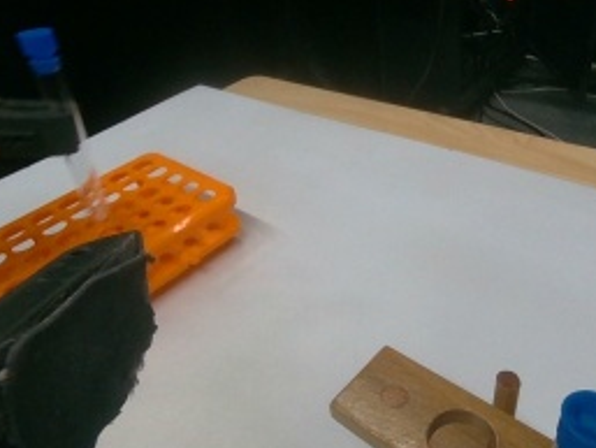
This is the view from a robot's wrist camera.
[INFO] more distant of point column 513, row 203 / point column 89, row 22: Point column 89, row 22
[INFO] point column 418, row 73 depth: 162.4cm
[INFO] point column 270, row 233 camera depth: 42.0cm
